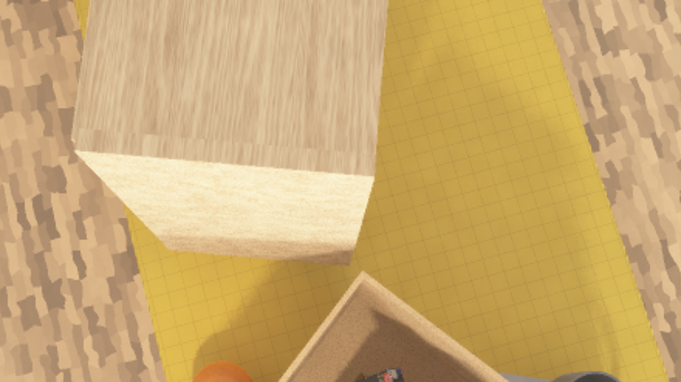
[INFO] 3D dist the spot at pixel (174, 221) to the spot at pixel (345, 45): 0.38 m
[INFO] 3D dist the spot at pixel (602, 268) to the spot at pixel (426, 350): 0.24 m
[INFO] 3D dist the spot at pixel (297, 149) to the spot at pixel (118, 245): 1.24 m
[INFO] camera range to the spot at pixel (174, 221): 1.18 m
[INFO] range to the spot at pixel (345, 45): 0.87 m
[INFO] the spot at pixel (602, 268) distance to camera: 1.44 m
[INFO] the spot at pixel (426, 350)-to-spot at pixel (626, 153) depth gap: 0.68 m
